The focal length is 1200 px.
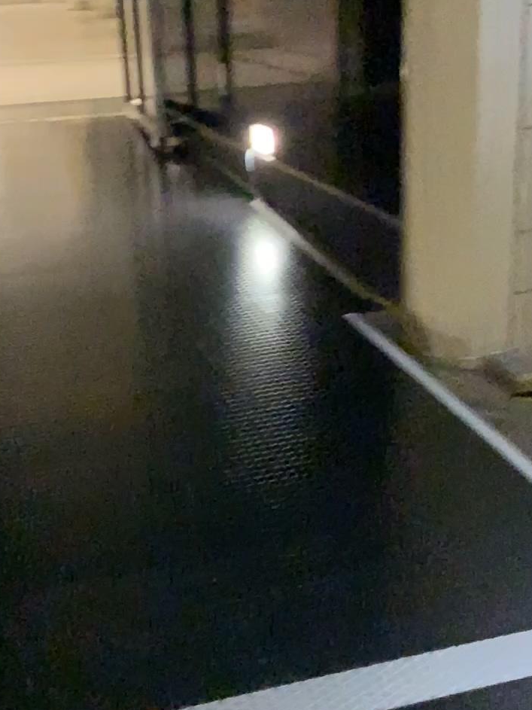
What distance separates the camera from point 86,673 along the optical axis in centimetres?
257

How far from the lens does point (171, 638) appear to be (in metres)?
2.68

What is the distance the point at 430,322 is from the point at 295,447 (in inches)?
45.8

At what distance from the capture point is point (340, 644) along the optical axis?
2.65 meters

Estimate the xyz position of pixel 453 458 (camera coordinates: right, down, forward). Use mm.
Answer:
(537, 296, 3408)

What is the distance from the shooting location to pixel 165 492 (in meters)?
3.29

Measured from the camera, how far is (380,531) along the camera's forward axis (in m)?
3.09

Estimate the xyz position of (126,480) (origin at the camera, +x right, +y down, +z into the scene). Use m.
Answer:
(-0.39, 0.35, 3.36)

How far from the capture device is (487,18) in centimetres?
405

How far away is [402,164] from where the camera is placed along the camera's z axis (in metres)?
4.45

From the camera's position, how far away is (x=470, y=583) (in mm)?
2861

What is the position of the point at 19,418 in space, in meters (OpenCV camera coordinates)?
(-0.77, 0.20, 3.76)

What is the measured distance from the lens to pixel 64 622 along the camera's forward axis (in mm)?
2751
